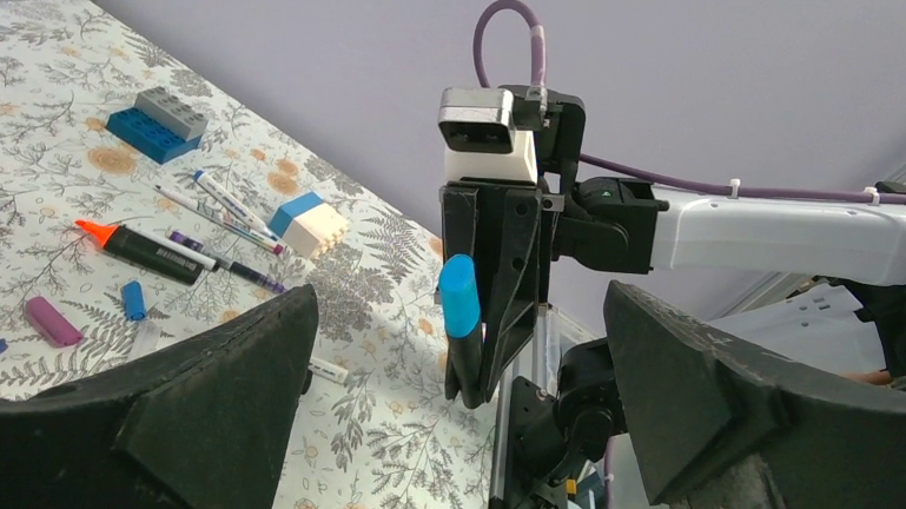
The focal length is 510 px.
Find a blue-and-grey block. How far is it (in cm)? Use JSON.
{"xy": [154, 124], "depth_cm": 53.3}
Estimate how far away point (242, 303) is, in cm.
45.9
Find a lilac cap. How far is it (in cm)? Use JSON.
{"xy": [53, 321], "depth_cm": 34.1}
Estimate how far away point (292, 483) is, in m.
0.368
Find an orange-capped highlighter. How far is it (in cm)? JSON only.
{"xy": [137, 248], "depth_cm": 41.6}
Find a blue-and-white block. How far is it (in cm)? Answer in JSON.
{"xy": [308, 224], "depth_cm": 54.5}
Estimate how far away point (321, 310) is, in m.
0.512
